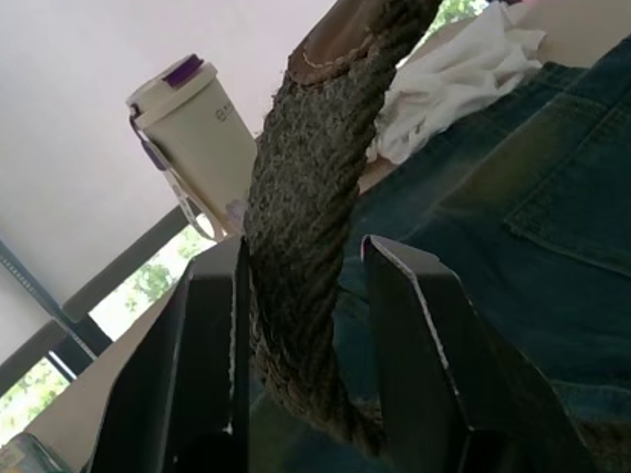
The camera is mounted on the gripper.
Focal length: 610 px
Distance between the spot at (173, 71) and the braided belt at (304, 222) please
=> 0.447 m
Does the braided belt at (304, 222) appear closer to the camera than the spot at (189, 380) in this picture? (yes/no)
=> no
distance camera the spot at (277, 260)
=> 0.101 m
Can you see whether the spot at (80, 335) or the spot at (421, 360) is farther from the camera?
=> the spot at (80, 335)
